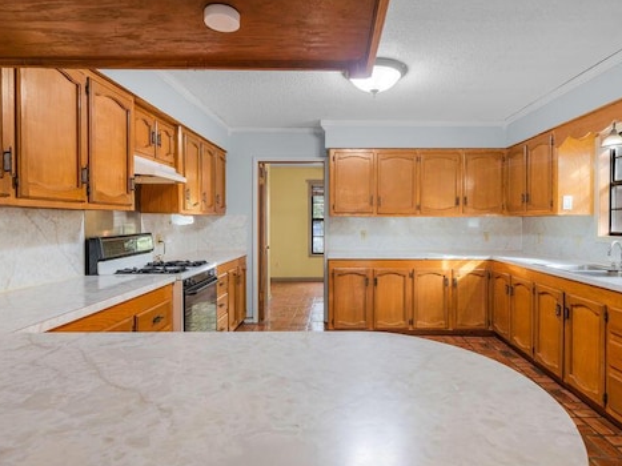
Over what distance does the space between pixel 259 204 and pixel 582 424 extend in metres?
3.69

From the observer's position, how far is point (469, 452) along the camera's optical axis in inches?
20.7

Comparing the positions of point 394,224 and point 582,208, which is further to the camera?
point 394,224

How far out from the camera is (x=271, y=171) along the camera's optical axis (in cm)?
789

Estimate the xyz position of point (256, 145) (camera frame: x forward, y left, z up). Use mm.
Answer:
(4685, 643, 1050)

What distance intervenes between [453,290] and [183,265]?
2691 millimetres

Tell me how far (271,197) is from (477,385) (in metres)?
7.46

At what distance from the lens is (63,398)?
28.4 inches

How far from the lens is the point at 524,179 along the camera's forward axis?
381 centimetres

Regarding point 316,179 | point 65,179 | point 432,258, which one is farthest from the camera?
point 316,179

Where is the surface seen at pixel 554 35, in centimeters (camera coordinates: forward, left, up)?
(222, -147, 119)

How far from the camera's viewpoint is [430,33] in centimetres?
225

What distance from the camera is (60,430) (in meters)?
0.61

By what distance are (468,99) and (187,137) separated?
8.46 feet

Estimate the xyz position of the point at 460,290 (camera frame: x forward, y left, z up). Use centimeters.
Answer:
(400, -158, -61)

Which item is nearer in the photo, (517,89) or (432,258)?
(517,89)

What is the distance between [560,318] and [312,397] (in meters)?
2.81

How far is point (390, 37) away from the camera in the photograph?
2.32 m

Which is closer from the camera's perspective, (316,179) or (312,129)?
(312,129)

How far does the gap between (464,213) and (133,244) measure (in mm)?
3305

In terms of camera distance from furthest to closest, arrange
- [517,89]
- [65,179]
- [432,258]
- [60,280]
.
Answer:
[432,258], [517,89], [60,280], [65,179]

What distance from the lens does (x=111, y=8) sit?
0.73 meters

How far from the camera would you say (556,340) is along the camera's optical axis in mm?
2848
